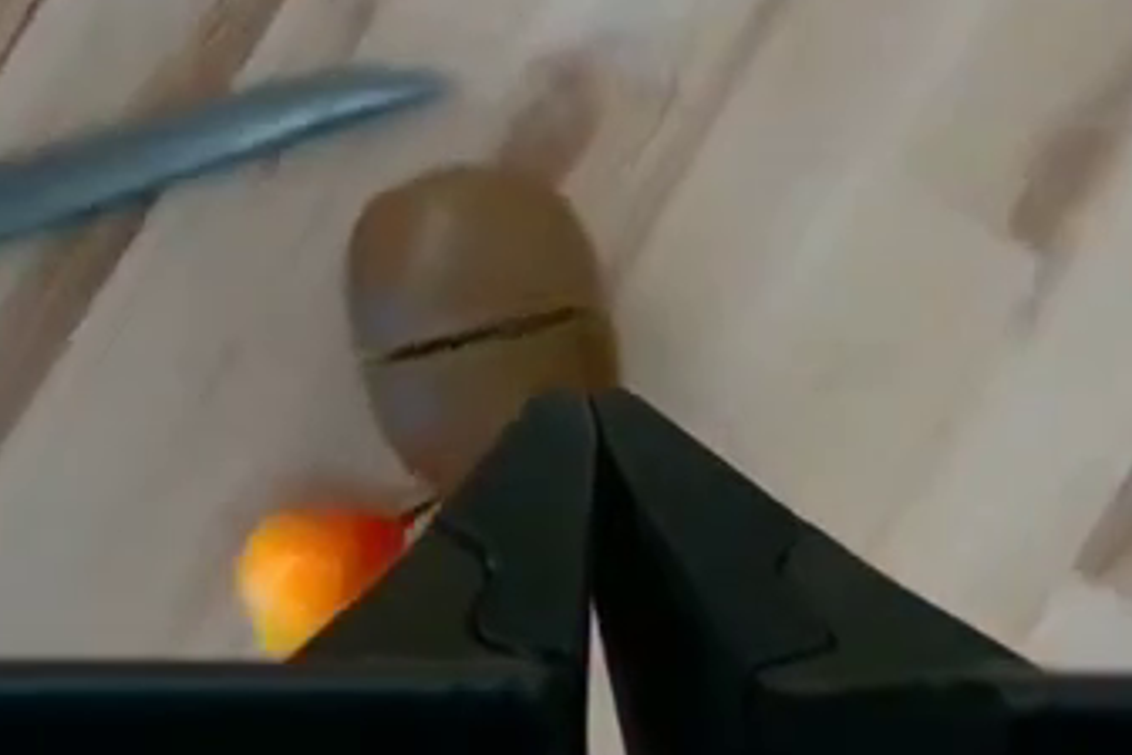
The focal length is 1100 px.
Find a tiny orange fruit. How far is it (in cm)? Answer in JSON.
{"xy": [315, 571], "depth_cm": 21.8}
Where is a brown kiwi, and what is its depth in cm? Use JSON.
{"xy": [476, 318], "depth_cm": 19.9}
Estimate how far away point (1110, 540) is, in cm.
25.4
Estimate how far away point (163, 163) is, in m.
0.236
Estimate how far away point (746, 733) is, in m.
0.057
